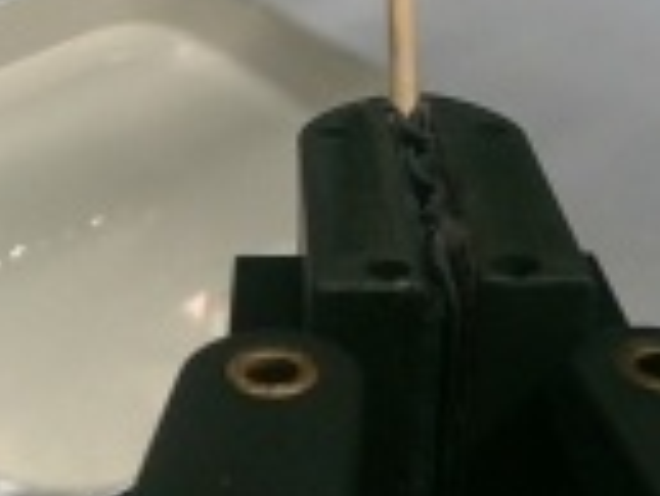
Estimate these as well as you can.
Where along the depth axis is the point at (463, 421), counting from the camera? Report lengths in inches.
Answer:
about 3.2 in
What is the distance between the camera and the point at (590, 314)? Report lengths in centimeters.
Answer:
about 7.9 cm
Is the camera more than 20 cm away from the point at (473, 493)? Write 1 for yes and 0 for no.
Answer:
0
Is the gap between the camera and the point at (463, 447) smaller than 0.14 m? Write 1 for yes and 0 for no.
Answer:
1
